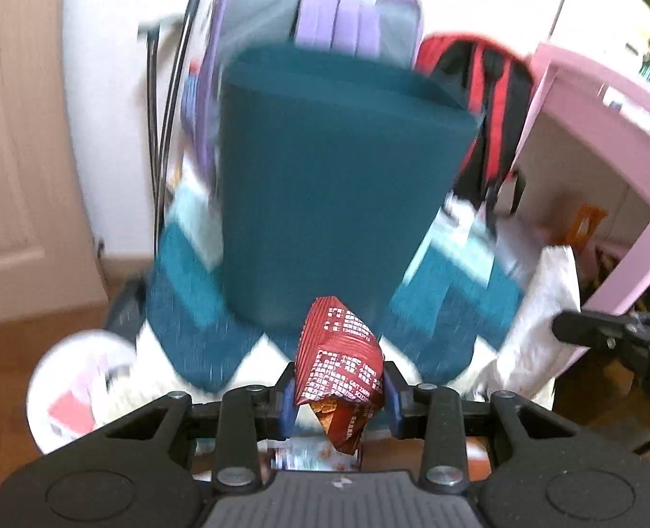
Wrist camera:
> Where in the image can you see the red wrapper? Return JSON.
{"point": [338, 366]}
> Checking: how far is pixel [118, 289] from my camera right now in millimetres? No need to be exact. Return JSON.
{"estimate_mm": 868}
> which is nearer, pixel [576, 94] or pixel [258, 40]
Return JSON.
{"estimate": "pixel [258, 40]"}
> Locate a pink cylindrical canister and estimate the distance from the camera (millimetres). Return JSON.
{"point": null, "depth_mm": null}
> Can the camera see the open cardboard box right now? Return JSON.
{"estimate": false}
